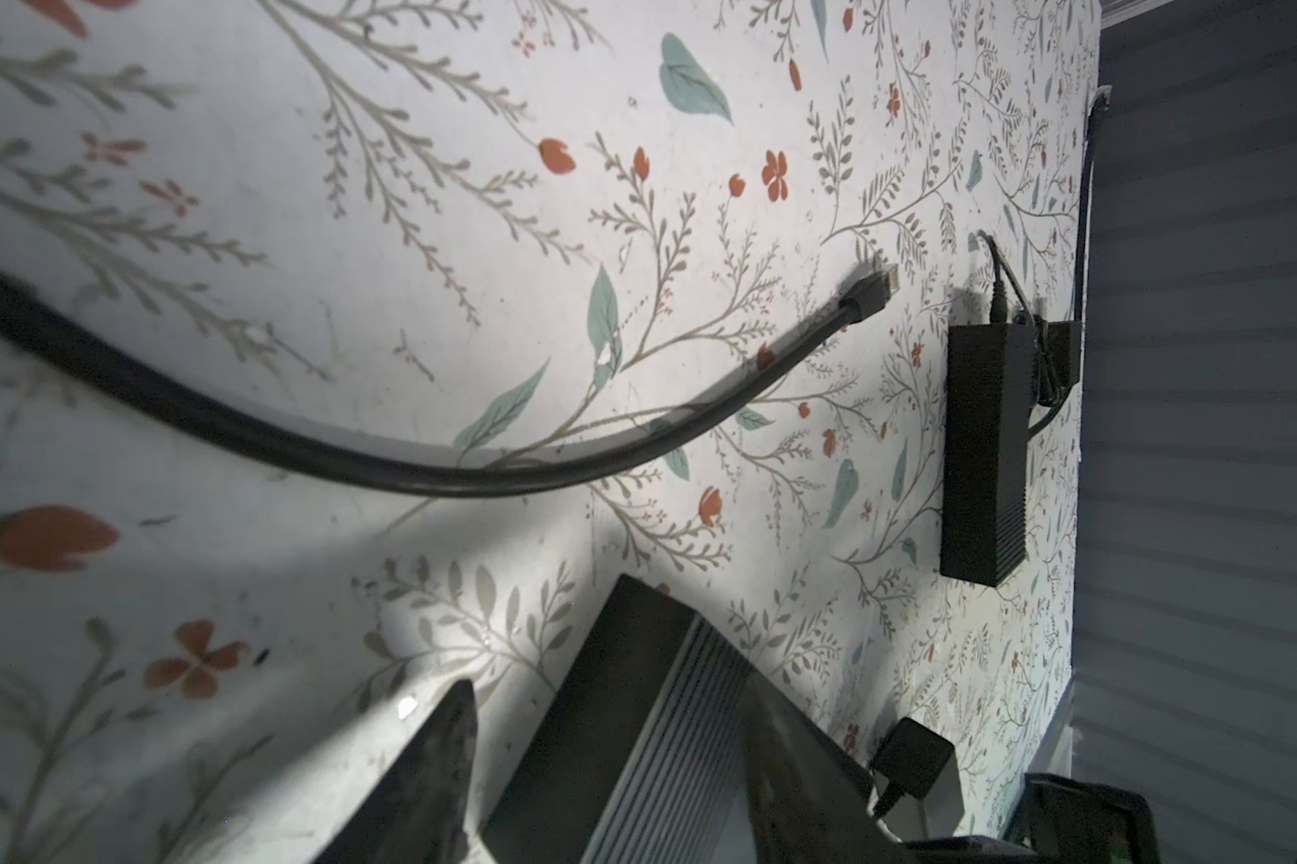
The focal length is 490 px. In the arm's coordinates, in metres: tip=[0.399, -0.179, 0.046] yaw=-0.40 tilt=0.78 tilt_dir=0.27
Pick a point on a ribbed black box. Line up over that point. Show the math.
Ribbed black box: pixel (994, 349)
Where the gripper would land: (523, 651)
Error right in the picture: about 0.278 m
Error up in the picture: about 0.086 m
Picture right, in the arm's axes = (cos(yaw), sin(yaw)) = (cos(-0.40), sin(-0.40)) = (0.921, -0.389)
Picture up, in the arm's axes = (-sin(yaw), cos(yaw)) = (0.389, 0.921)
Move = error right * picture right + error up * picture up = 0.278 * (0.921, -0.389) + 0.086 * (0.389, 0.921) = (0.289, -0.029) m
Goal = tip + move = (0.399, -0.179) + (0.289, -0.029) = (0.688, -0.208) m
Distance to move = sqrt(0.289^2 + (-0.029)^2) = 0.290 m
Lined up already (within 0.02 m)? 0.290 >= 0.02, so no
